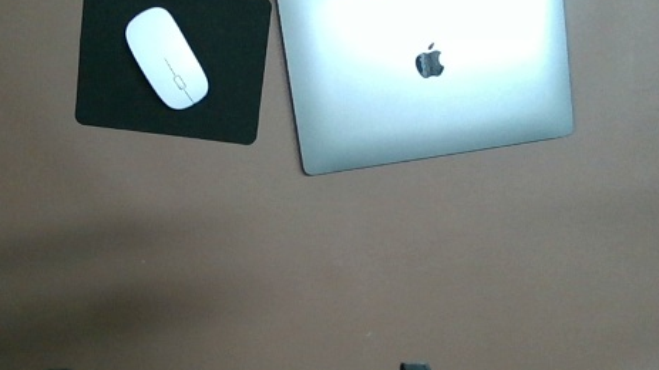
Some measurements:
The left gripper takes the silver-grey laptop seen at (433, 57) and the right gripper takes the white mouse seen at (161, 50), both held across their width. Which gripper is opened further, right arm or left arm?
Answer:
Left arm
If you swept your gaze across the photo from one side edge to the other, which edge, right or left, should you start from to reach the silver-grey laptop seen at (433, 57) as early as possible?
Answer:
Right
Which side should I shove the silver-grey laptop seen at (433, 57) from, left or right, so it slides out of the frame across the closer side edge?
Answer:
Left
